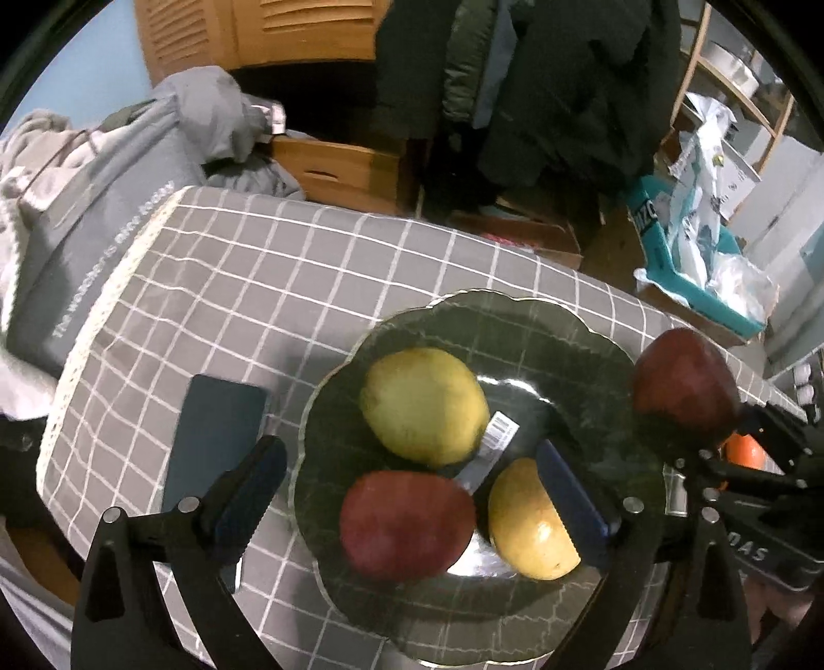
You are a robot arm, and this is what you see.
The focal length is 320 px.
> Someone behind the camera is looking at the black phone. Which way should they turn their head to see the dark red apple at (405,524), right or left?
right
> Using clock directions with 12 straight ahead, is the black phone nearer 3 o'clock or 9 o'clock for someone in front of the camera facing it?
3 o'clock
> Suppose a cable pulls the black phone and the dark red apple toward the lens at the same speed. Does the black phone arrive first?
no
